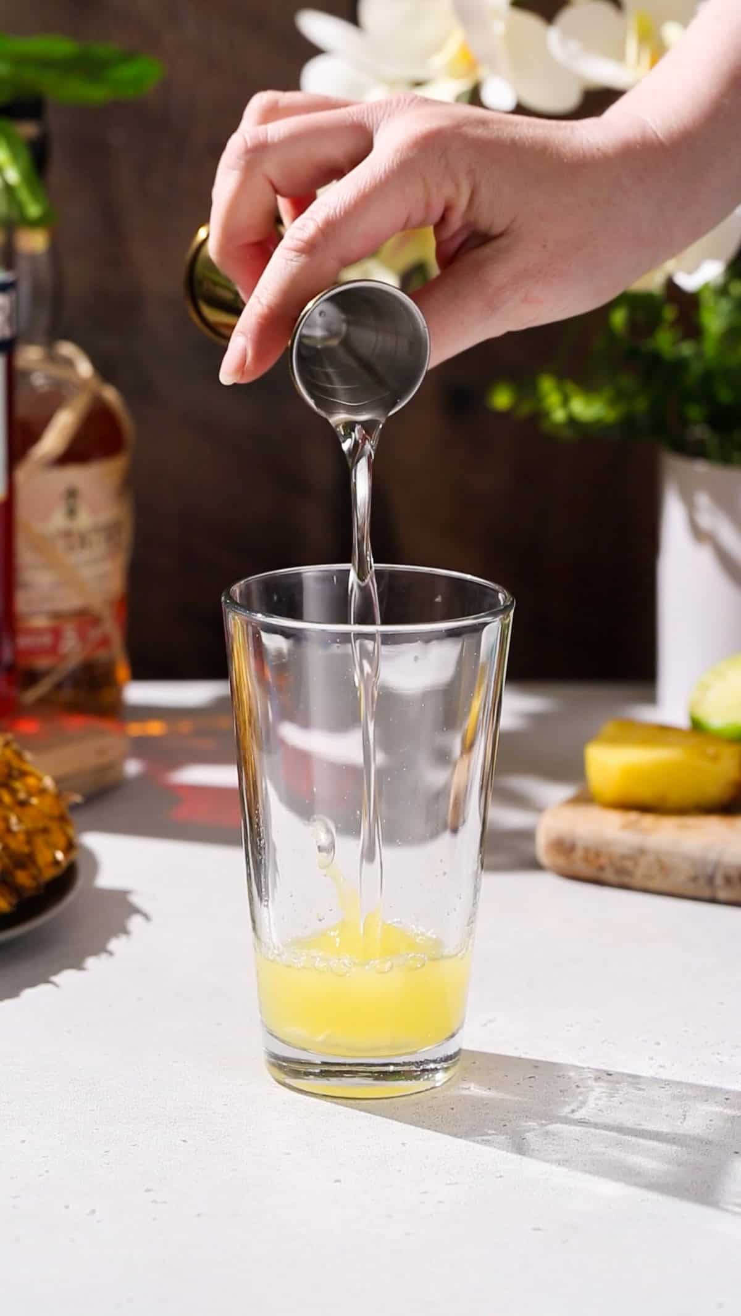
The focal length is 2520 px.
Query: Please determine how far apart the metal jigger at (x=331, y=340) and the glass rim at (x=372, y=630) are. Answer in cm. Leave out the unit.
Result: 9.8
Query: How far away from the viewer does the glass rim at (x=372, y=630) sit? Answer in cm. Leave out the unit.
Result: 71.2
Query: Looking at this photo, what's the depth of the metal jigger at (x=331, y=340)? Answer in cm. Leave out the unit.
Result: 75.3
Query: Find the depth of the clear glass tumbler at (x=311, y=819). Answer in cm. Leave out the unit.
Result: 73.5
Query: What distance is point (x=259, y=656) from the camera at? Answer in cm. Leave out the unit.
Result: 73.4
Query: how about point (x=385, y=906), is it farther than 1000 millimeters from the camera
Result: no
